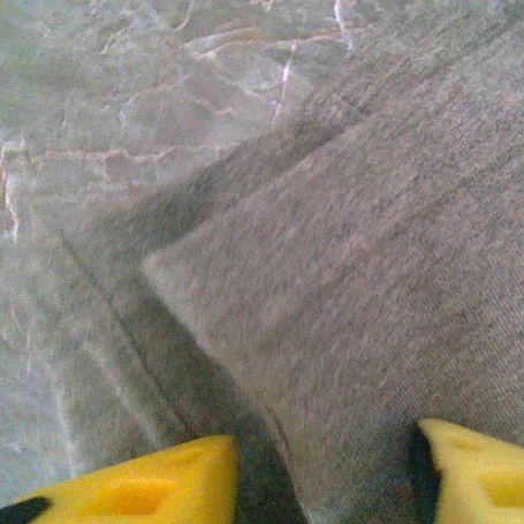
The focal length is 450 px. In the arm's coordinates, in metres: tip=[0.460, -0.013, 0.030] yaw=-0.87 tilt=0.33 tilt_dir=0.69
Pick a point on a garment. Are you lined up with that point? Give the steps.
Garment: at (472, 253)
Going straight down, the gripper lands at: (323, 416)
Error right in the picture ≈ 0.034 m
Error up in the picture ≈ 0.038 m
Picture right, in the arm's axes = (cos(yaw), sin(yaw)) = (cos(-0.87), sin(-0.87)) = (0.645, -0.764)
Picture up, in the arm's axes = (-sin(yaw), cos(yaw)) = (0.764, 0.645)
Move = error right * picture right + error up * picture up = 0.034 * (0.645, -0.764) + 0.038 * (0.764, 0.645) = (0.051, -0.001) m
New position = tip + move = (0.460, -0.013) + (0.051, -0.001) = (0.511, -0.014) m
Length of the move = sqrt(0.051^2 + (-0.001)^2) = 0.051 m
Lined up (within 0.02 m)? 0.051 >= 0.02, so no
